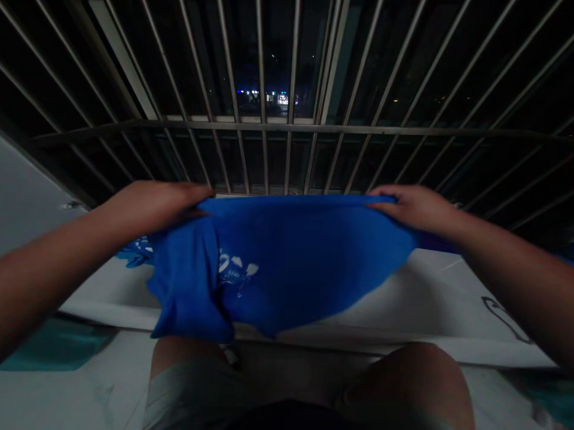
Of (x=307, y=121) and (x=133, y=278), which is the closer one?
(x=133, y=278)

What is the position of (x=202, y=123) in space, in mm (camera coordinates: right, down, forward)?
(-325, -462, 679)

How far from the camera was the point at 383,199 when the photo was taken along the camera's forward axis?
0.313m

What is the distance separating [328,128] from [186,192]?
0.657m

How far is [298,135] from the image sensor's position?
73.8 cm

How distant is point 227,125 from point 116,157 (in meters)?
0.426

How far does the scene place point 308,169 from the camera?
0.858 m

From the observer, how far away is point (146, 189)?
0.224 metres

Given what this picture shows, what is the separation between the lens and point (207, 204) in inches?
11.23

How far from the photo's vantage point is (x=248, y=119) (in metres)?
0.715

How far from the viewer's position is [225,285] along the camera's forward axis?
0.445 m

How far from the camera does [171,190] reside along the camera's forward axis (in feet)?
0.766

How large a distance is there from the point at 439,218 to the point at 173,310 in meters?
0.499

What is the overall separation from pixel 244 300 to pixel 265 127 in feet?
2.426

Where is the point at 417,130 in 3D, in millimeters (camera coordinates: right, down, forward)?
(468, -402, 670)

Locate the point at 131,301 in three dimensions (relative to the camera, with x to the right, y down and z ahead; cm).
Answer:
(-60.2, 44.1, 71.2)

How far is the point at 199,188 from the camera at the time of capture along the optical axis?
0.255 metres

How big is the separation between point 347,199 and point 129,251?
2.311 feet

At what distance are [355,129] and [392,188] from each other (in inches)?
20.76
